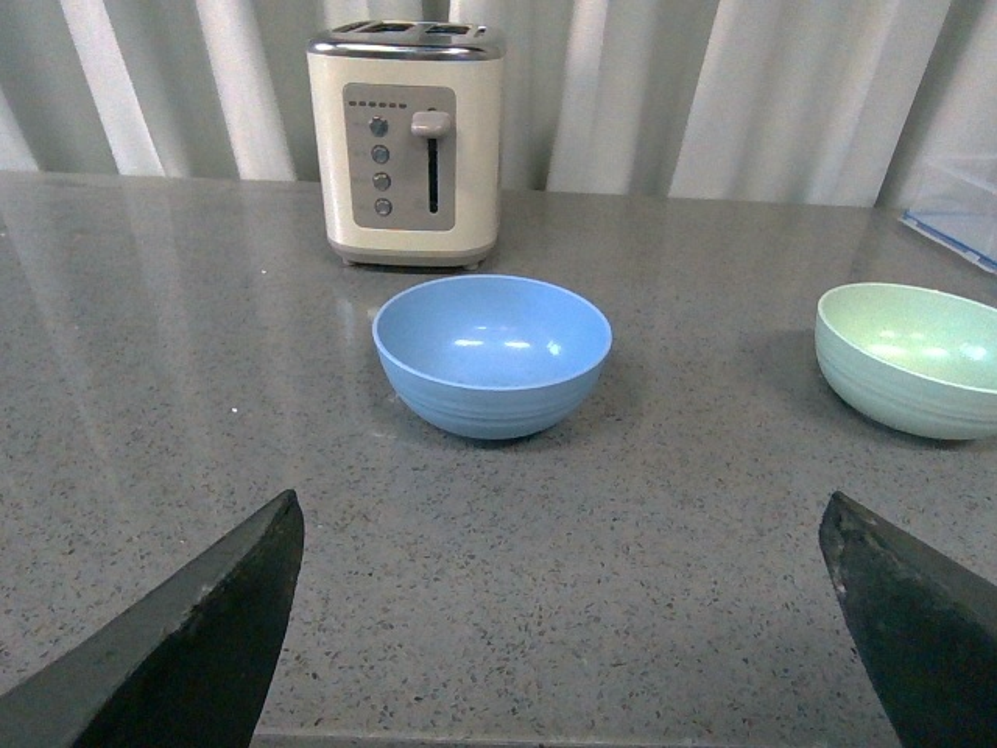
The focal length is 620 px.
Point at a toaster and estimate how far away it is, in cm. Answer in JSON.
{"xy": [407, 92], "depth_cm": 46.5}
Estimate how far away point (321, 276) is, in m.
0.550
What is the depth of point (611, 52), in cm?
69.9
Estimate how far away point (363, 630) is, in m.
0.248
